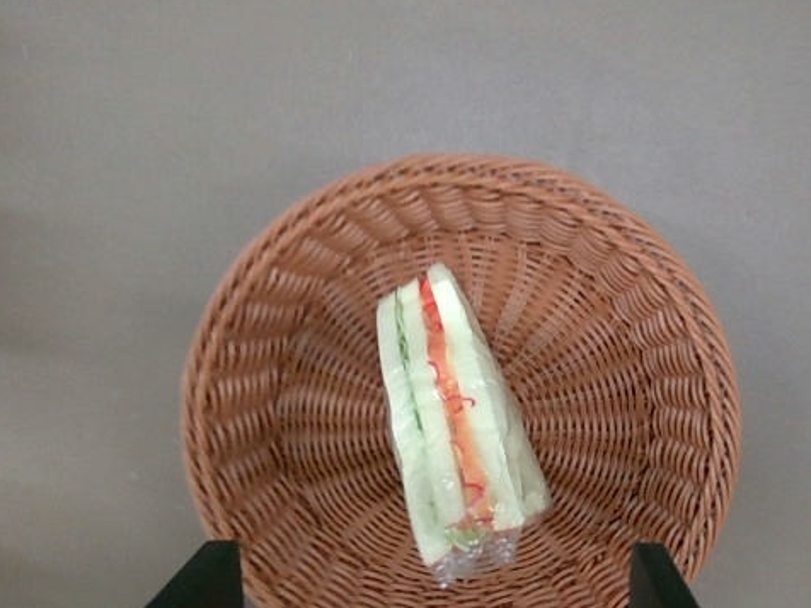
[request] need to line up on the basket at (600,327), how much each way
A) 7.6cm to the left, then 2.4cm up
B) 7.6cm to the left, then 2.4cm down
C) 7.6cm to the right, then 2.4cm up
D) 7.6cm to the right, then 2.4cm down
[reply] C
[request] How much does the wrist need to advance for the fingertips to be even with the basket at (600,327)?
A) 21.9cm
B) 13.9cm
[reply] A
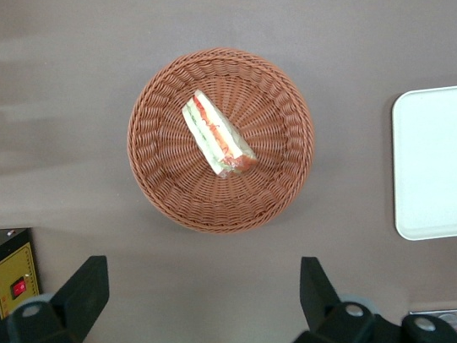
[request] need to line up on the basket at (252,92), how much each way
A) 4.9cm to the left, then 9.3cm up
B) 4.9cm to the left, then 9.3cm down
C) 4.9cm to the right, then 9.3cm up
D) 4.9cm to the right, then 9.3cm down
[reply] C
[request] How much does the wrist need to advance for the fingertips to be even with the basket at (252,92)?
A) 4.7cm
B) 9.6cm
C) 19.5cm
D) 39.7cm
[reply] D
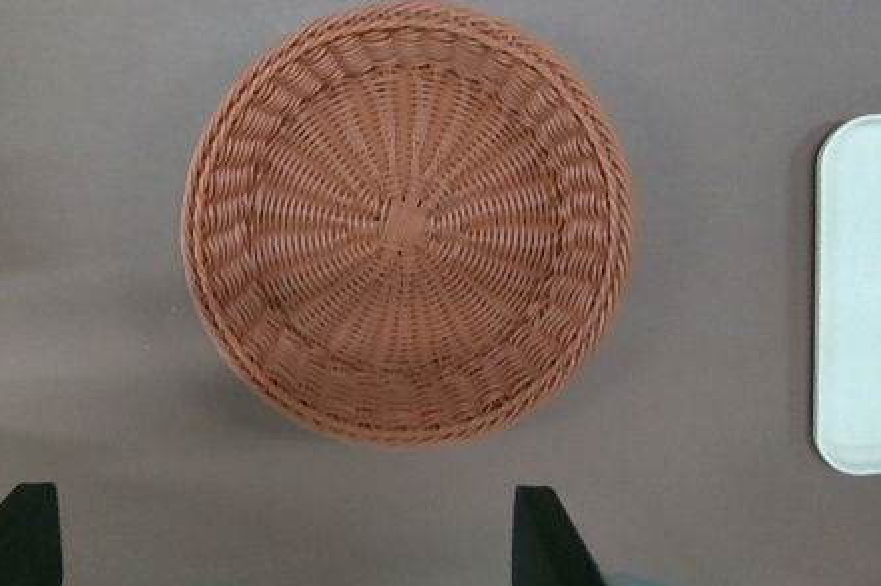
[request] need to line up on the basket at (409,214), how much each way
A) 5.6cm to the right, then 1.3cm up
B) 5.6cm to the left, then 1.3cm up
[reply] A
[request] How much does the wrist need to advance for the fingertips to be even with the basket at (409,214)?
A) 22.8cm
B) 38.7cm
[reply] B
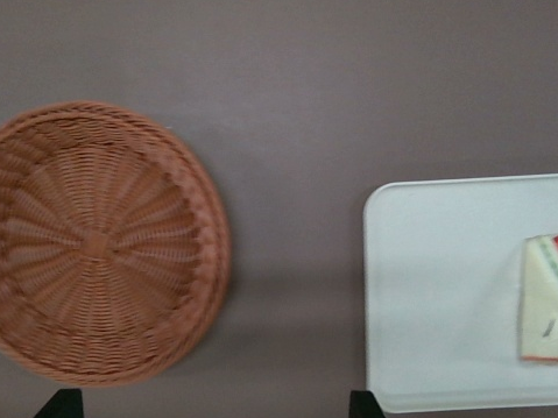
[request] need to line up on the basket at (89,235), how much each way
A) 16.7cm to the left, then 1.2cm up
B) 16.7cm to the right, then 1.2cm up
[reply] A
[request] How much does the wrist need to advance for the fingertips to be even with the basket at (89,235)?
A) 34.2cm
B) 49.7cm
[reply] A
